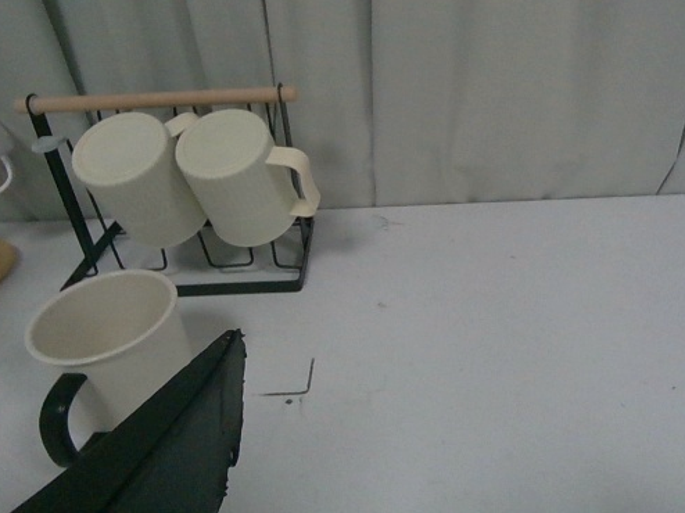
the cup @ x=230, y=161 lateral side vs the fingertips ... Left
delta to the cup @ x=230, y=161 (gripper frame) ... 0.142 meters left; 0.112 meters down; 0.312 meters forward
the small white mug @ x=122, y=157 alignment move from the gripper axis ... 0.228 meters left; 0.110 meters down
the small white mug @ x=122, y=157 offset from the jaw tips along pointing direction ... 0.315 meters
